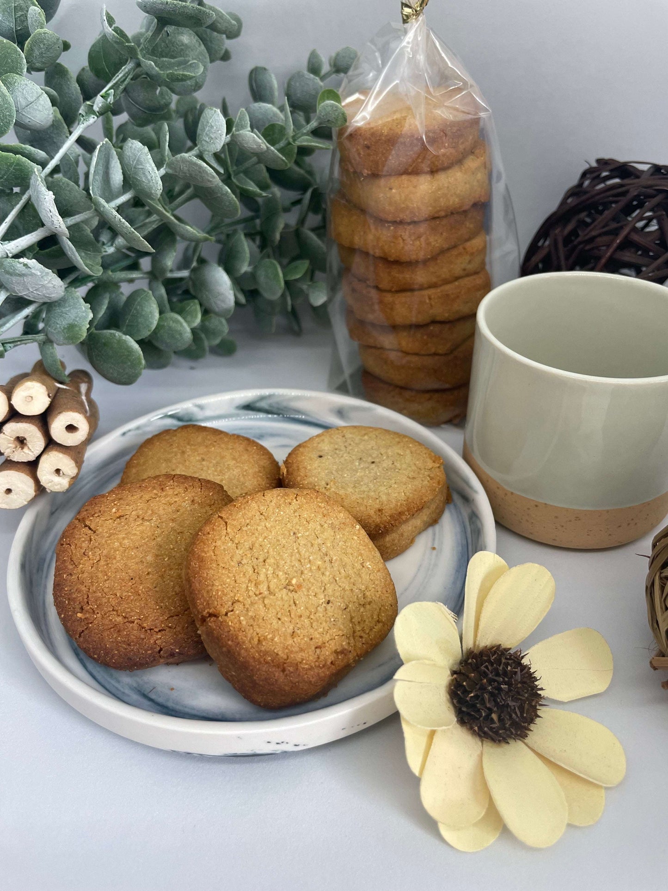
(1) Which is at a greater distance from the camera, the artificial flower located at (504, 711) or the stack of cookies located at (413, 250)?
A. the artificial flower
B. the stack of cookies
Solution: B
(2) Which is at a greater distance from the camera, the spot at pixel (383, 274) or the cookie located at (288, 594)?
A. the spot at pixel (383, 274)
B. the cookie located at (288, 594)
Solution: A
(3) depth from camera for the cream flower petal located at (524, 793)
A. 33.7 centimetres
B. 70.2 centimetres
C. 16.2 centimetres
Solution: A
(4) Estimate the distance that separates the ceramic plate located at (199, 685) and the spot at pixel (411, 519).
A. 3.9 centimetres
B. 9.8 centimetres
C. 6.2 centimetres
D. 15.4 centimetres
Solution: B
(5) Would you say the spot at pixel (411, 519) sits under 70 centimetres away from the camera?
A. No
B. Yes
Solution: B
